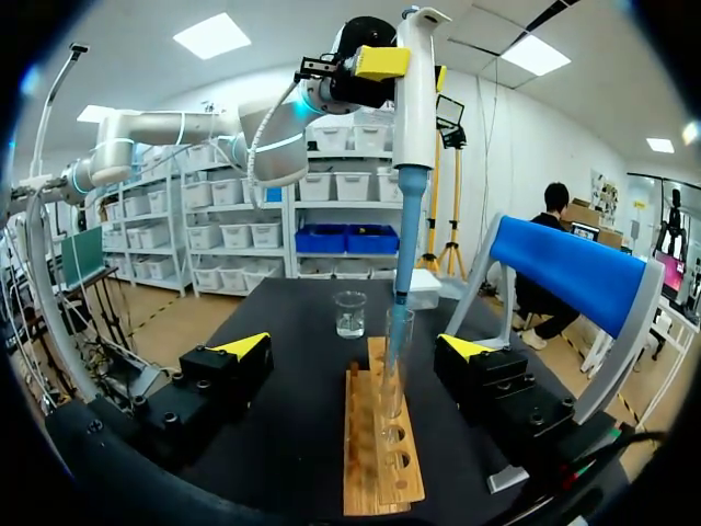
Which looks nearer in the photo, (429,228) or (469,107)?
(429,228)

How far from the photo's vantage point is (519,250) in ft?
0.833

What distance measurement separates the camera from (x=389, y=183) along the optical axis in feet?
5.792

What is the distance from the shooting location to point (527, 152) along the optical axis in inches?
83.50

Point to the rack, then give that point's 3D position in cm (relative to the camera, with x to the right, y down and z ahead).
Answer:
(381, 455), at (2.3, 17.1, 14.4)

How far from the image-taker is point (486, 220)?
2370 millimetres

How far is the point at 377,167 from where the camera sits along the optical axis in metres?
2.109

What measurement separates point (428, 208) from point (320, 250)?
3.204ft

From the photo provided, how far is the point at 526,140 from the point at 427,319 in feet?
9.936

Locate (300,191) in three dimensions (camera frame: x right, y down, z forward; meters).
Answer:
(-0.455, -0.550, 1.844)

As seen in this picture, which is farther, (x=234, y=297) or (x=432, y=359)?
(x=234, y=297)

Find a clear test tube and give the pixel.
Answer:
[394, 373]

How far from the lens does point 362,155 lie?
5.658ft

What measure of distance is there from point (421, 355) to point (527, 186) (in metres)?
2.973

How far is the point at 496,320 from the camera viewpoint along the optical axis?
1.609ft

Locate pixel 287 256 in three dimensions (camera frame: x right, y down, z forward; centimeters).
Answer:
(-59.3, -0.1, 197.0)

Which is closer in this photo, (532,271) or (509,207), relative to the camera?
(532,271)

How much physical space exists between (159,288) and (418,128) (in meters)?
3.321

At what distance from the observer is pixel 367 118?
6.833ft
